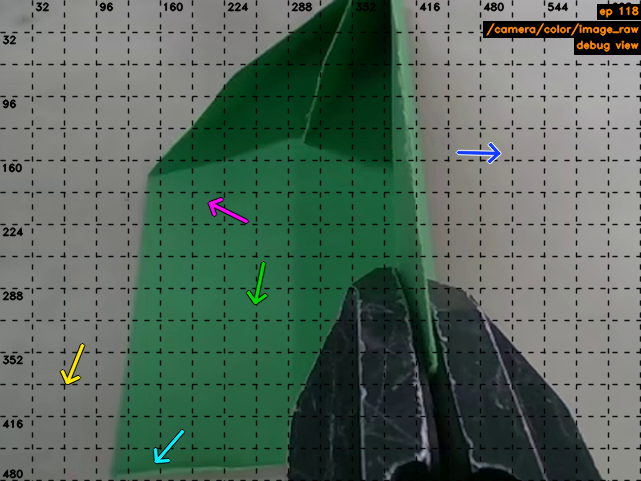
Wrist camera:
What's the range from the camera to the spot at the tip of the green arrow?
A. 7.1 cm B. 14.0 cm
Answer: B. 14.0 cm
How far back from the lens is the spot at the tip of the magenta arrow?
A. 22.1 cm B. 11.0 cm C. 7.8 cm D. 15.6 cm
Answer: D. 15.6 cm
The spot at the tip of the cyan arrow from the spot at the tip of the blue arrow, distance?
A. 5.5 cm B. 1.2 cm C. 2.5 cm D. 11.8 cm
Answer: D. 11.8 cm
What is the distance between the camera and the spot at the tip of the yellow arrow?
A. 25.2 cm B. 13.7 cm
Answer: B. 13.7 cm
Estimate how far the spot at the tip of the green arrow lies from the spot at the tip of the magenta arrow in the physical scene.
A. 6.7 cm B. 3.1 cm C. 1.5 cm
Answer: B. 3.1 cm
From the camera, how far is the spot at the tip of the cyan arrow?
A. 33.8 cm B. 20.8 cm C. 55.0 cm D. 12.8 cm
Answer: D. 12.8 cm
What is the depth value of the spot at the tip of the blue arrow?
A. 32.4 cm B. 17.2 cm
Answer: B. 17.2 cm
